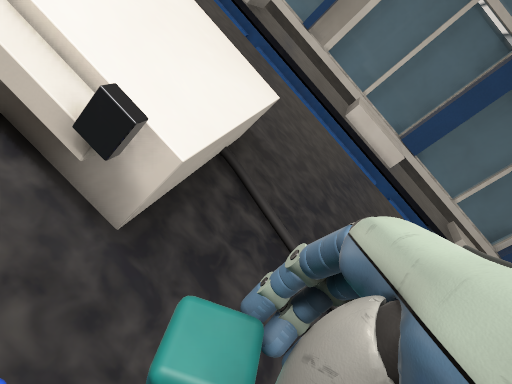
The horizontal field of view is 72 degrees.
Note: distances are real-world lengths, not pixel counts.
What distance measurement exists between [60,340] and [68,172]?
0.181 m

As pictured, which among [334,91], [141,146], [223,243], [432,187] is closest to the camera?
[141,146]

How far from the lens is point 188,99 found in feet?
1.416

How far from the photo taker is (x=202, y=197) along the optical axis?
1.841ft

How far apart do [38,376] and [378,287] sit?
0.976 feet

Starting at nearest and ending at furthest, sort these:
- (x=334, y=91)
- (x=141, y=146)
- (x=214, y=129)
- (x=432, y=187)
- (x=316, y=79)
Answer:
(x=141, y=146) < (x=214, y=129) < (x=316, y=79) < (x=334, y=91) < (x=432, y=187)

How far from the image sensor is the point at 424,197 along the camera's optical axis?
2.904m

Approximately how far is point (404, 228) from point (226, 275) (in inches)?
16.48

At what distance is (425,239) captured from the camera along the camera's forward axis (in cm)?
8.7

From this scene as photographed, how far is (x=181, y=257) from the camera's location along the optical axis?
45.2 cm

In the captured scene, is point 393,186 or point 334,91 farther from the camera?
point 334,91

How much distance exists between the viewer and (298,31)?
121.74 inches

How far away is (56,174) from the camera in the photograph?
39.1cm

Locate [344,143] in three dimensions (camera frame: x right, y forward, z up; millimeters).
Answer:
(624, 2485, 342)

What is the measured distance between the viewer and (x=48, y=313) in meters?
0.303

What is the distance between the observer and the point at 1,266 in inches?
11.74

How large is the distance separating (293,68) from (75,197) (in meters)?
2.185

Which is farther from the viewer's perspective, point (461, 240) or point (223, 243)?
point (461, 240)

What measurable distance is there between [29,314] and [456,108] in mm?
3369

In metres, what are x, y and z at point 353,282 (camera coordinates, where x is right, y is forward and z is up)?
(0.026, 0.096, -0.025)

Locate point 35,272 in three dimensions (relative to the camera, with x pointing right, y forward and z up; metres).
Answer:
(-0.197, 0.315, -0.072)

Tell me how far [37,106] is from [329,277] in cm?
29.4

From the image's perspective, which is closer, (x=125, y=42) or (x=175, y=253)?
(x=125, y=42)
